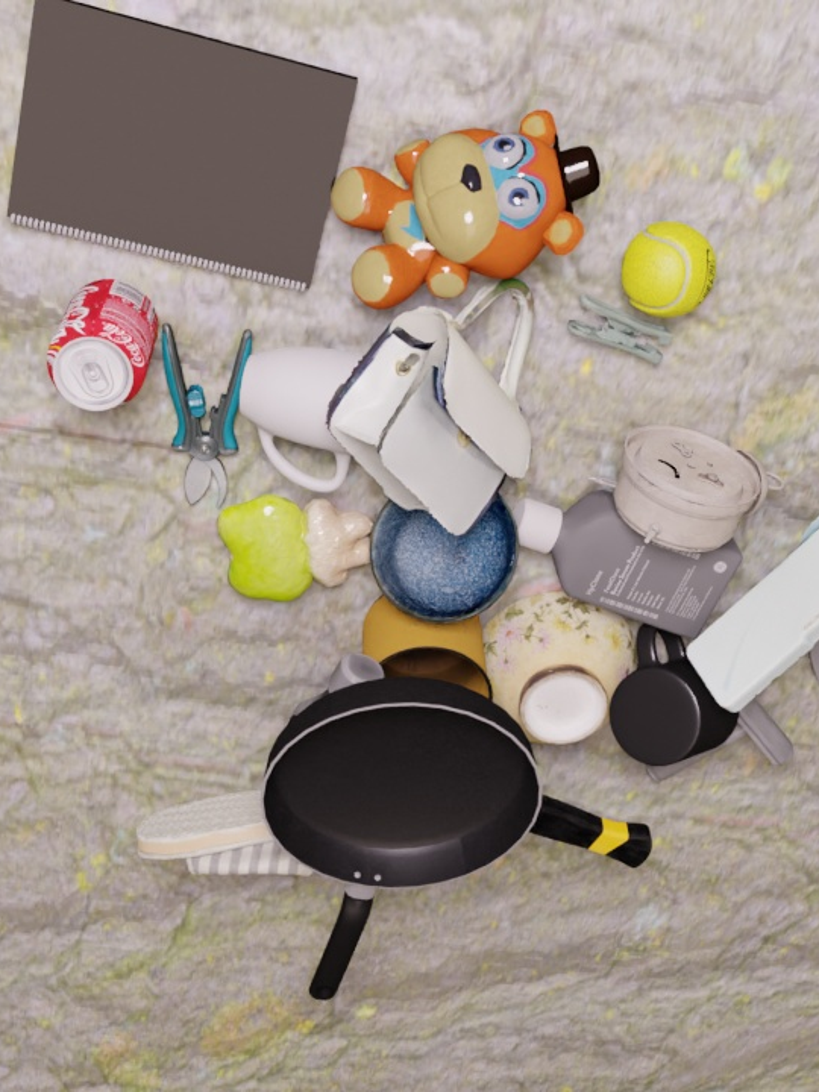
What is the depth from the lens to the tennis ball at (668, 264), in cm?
96.4
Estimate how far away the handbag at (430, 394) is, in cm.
96.5
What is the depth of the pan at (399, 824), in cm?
106.7
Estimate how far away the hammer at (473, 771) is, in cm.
109.0
